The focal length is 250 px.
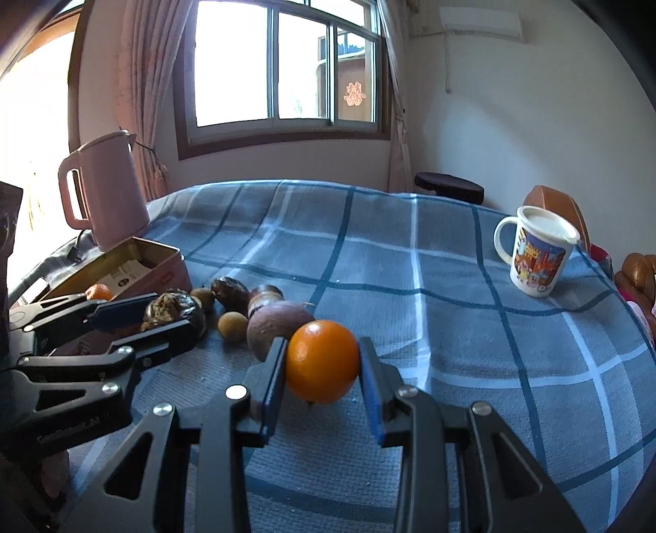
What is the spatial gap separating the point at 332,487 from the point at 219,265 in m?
0.283

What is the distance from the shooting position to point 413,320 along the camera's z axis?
213 millimetres

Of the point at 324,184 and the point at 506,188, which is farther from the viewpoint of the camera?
the point at 506,188

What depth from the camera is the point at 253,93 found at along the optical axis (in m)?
1.162

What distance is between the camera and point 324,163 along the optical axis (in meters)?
1.683

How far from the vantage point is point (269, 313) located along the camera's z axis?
0.166 m

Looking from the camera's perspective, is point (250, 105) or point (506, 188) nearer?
point (250, 105)

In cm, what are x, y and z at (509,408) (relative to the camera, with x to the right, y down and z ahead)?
(14.5, 9.8, 13.2)

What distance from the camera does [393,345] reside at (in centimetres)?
19.5

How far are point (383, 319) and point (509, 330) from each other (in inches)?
5.55

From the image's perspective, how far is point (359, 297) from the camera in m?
0.252

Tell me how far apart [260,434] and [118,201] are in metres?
0.511

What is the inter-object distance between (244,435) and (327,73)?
208.5cm

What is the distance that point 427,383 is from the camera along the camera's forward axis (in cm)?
15.4

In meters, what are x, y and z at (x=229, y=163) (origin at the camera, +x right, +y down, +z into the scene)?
(-0.493, -0.636, 1.192)

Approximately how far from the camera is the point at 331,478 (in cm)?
11.1

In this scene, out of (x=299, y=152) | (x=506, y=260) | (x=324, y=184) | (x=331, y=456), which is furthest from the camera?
(x=299, y=152)
